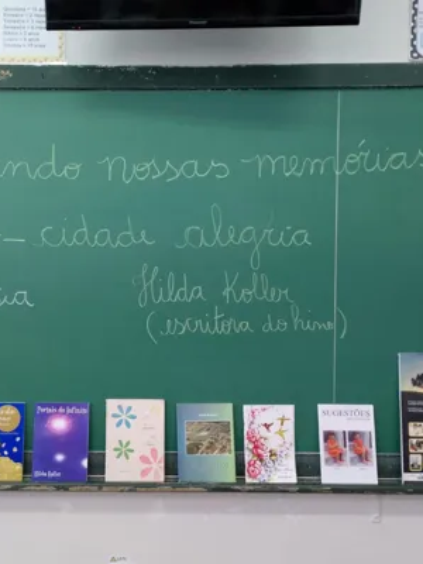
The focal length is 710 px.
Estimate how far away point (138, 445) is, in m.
2.271
